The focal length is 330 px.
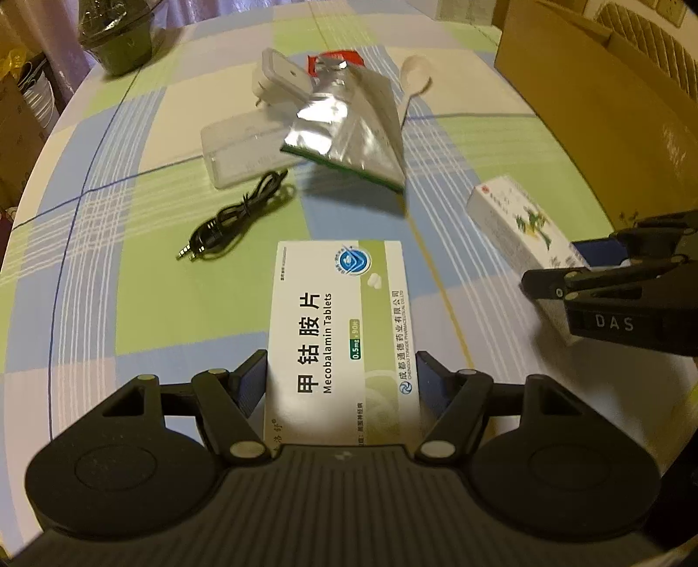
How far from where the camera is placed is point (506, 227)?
196 mm

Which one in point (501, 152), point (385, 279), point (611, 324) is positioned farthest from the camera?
point (501, 152)

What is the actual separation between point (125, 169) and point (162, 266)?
13.9 centimetres

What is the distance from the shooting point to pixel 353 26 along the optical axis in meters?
0.400

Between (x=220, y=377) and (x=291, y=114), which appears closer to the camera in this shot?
(x=220, y=377)

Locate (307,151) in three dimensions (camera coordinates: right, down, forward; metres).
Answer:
(-0.024, -0.081, 0.196)

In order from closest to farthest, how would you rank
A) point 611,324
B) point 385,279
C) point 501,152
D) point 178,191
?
point 611,324 → point 385,279 → point 178,191 → point 501,152

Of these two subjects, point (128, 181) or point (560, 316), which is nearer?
point (560, 316)

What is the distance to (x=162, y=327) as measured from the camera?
0.186 m

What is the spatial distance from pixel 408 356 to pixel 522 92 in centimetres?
37.2

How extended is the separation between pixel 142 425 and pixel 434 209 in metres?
0.223

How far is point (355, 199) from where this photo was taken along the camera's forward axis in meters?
0.234

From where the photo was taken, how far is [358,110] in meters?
0.207

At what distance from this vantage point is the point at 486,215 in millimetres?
210

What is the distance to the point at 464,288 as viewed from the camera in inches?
7.94

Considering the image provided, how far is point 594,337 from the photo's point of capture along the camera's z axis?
0.110 meters

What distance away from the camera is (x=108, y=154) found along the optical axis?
0.267m

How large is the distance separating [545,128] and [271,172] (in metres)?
0.307

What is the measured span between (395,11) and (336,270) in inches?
22.41

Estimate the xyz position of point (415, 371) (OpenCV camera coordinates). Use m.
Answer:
(0.033, 0.043, 0.146)

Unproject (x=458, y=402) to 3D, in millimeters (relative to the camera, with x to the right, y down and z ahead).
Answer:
(31, 34, 81)

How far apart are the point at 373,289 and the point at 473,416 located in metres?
0.099

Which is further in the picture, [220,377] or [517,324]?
[517,324]
